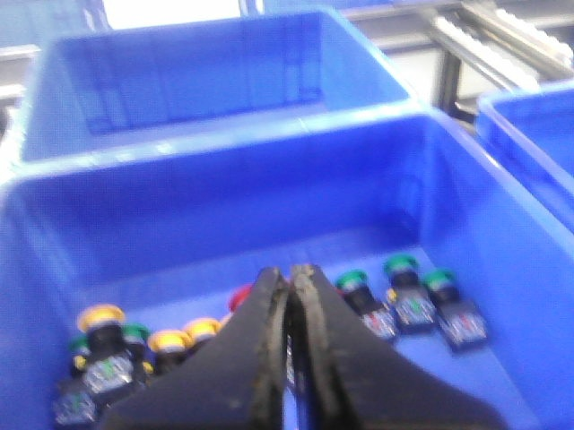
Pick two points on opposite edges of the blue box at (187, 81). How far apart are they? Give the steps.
True size ≈ 42.5 cm
Edge pixels: (24, 102), (385, 56)
Apparent size = sqrt((385 - 24)^2 + (102 - 56)^2) = 364 px
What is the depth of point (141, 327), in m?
0.41
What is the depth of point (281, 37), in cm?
69.8
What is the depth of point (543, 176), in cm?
39.0
